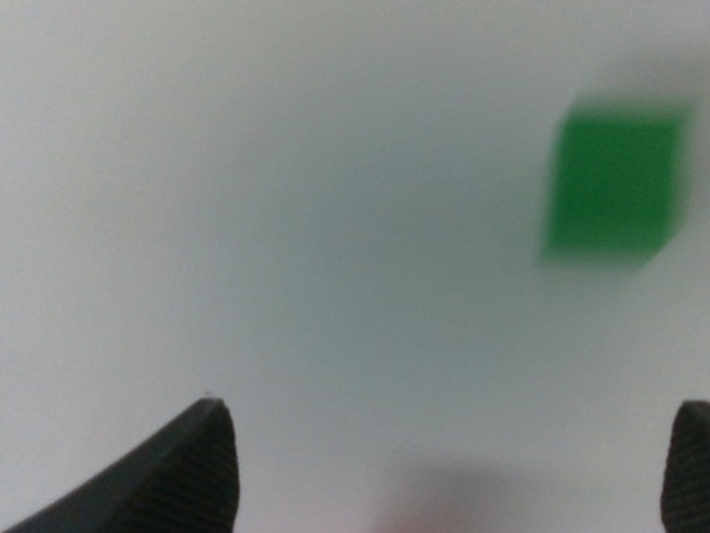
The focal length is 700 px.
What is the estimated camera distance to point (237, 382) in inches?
13.41

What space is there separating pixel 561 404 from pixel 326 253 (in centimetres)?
13.1

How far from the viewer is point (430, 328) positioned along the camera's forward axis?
32.9 cm

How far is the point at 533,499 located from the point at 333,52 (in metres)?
0.23

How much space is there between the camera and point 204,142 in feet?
1.18

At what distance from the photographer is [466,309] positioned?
327 millimetres

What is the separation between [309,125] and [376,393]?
0.14 meters

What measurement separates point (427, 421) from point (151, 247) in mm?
160

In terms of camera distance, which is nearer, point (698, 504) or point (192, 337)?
point (698, 504)

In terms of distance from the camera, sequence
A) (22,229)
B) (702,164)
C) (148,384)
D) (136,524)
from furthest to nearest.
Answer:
(22,229)
(148,384)
(702,164)
(136,524)

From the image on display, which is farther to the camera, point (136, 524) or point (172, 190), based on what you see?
point (172, 190)

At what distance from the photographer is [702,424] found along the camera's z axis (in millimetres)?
102

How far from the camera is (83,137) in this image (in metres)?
0.37

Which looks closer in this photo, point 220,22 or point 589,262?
point 589,262

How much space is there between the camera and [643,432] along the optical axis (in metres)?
0.31

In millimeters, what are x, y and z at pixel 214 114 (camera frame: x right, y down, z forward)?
(-70, -76, 362)

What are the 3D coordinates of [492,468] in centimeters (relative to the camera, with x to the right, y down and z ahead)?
(6.2, 9.1, 31.5)

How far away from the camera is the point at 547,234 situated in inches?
12.72

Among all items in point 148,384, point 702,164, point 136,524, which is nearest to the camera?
point 136,524

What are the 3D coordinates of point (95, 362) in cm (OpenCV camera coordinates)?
(-12.5, 4.7, 35.5)

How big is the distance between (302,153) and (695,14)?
0.657 ft

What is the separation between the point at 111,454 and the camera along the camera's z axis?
0.35 meters

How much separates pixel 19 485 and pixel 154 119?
18.9 cm
